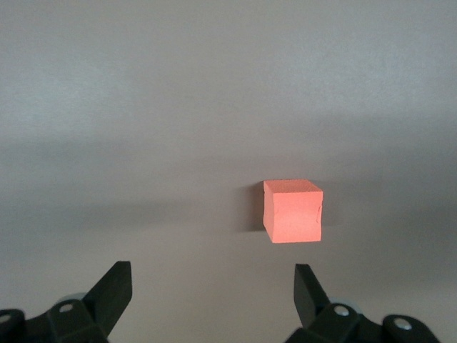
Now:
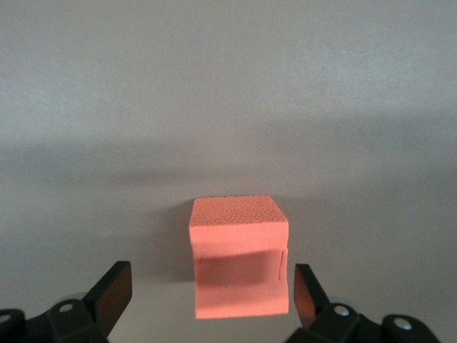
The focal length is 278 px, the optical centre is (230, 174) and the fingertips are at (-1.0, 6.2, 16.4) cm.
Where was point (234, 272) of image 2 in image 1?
[293, 218]
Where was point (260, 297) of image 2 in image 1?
[307, 231]
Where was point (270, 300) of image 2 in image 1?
[312, 233]
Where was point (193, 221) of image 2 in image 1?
[273, 191]
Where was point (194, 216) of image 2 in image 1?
[271, 189]
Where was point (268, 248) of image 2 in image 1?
[311, 205]
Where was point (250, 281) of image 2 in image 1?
[302, 223]
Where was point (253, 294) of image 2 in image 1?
[303, 229]
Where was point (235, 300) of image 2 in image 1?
[294, 233]
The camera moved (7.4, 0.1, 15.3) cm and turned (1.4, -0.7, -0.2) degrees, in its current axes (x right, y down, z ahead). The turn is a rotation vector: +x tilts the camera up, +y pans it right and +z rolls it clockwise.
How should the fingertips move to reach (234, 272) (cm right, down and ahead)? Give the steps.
In image 1: (293, 218)
Lens distortion: small
Corrected for the turn = (293, 218) rotated by (-1.4, 0.7, 0.2) degrees = (297, 225)
Parallax in x = 297 - 234 = 63 px
Pixels from centre = 297 - 230 = 67 px
Depth = (focal length · move right - pixels from centre · move ahead) / parallax = (278 · 7.4 - 67 · 15.3) / 63 = (2057.2 - 1025.1) / 63 = 1032.1 / 63 = 16.4 cm
Right of the camera = (x - centre x) · depth / focal length = (234 - 230) · 16.4 / 278 = 0.2 cm
Down from the camera = (y - centre y) · depth / focal length = (272 - 174) · 16.4 / 278 = 5.8 cm
From the fingertips = (right, down, depth) - fingertips = (0.2, 5.8, 16.4) - (-1.0, 6.2, 16.4) = (1.2, -0.4, 0.0) cm
Would closing now pinch that exact spot? yes
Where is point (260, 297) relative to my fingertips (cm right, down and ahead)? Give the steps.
In image 1: (307, 231)
Lens distortion: small
Corrected for the turn = (307, 231) rotated by (-1.4, 0.7, 0.2) degrees = (311, 239)
Parallax in y = 239 - 297 = -58 px
Pixels from centre = 239 - 174 = 65 px
Depth = (focal length · move down - pixels from centre · move ahead) / parallax = (278 · 0.1 - 65 · 15.3) / (-58) = (27.8 - 994.5) / (-58) = -966.7 / (-58) = 16.7 cm
Right of the camera = (x - centre x) · depth / focal length = (260 - 230) · 16.7 / 278 = 1.8 cm
Down from the camera = (y - centre y) · depth / focal length = (297 - 174) · 16.7 / 278 = 7.4 cm
From the fingertips = (right, down, depth) - fingertips = (1.8, 7.4, 16.7) - (-1.0, 6.2, 16.4) = (2.8, 1.2, 0.3) cm
Would closing now pinch that exact spot? maybe
